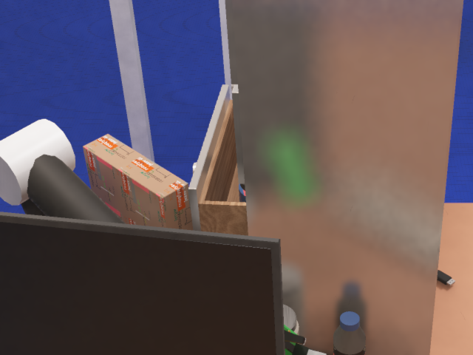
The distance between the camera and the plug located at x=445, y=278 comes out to 5.2 ft.
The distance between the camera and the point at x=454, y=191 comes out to 10.7 ft.
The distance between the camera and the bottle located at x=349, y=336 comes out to 4.4 ft.
